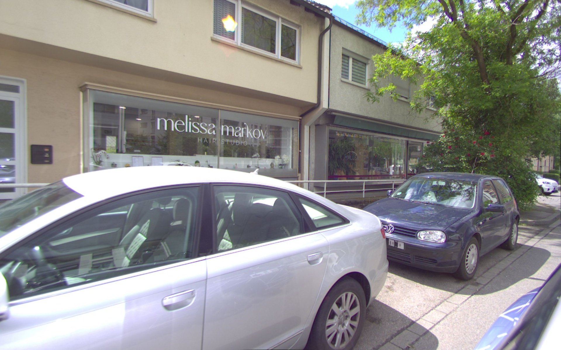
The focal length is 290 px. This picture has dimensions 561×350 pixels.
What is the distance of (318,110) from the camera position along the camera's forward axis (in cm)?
1037

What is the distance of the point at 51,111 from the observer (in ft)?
20.6

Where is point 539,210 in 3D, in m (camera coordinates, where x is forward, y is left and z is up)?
(10.19, -9.23, -1.31)

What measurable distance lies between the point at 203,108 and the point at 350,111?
241 inches

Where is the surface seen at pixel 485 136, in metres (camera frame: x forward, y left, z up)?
(10.46, -7.53, 1.22)

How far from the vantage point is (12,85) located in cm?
600

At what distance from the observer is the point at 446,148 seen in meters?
10.8

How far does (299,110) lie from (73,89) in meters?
6.99

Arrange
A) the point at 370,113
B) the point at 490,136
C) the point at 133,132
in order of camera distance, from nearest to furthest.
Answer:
the point at 490,136 → the point at 370,113 → the point at 133,132

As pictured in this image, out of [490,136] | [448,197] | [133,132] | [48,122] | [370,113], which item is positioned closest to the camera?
[448,197]

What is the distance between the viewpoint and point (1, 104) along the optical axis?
19.4ft

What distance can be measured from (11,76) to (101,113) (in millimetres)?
6116

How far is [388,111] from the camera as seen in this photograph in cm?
1329

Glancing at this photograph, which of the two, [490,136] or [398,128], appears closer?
[490,136]

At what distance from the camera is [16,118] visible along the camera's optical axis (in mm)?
5969

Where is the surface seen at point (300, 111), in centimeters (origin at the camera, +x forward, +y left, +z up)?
(1097, -91, 218)

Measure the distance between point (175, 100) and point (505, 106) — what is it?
11.3 m

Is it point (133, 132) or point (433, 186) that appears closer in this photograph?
point (433, 186)

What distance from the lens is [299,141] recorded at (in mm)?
10740

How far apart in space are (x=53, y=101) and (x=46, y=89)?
10.2 inches

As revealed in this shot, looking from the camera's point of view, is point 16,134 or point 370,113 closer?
point 16,134

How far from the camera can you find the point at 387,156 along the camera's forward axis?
14.1m

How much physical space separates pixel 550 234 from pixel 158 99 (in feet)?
33.3
